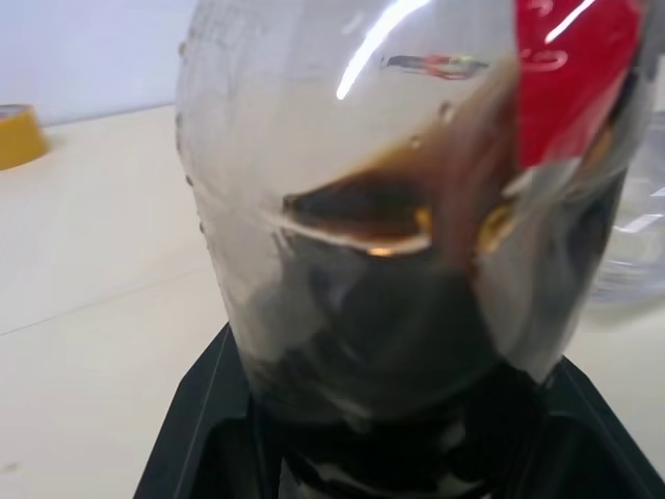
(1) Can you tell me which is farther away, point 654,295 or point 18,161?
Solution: I'd go with point 18,161.
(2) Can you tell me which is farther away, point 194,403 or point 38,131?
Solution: I'd go with point 38,131.
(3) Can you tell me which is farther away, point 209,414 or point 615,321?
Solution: I'd go with point 615,321.
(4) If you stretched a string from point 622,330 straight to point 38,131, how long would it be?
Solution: Roughly 457 millimeters.
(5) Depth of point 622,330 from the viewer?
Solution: Point 622,330 sits about 154 millimeters away.
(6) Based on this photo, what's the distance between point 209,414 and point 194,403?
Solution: My estimate is 4 millimeters.
